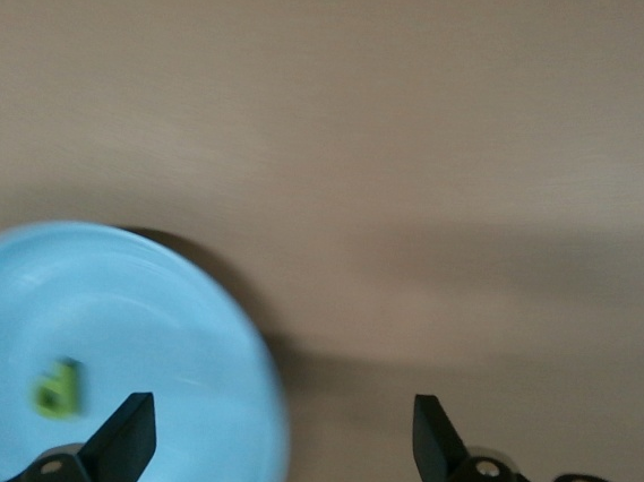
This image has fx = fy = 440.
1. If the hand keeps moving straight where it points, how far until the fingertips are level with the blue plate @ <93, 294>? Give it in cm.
7.2
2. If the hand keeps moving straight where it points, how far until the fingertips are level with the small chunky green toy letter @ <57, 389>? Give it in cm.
6.7
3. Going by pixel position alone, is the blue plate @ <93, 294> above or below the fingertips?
above
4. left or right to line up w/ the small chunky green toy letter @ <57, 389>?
left
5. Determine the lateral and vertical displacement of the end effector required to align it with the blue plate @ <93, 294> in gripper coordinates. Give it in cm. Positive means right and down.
[-10.6, -3.4]
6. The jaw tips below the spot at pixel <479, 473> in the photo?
no
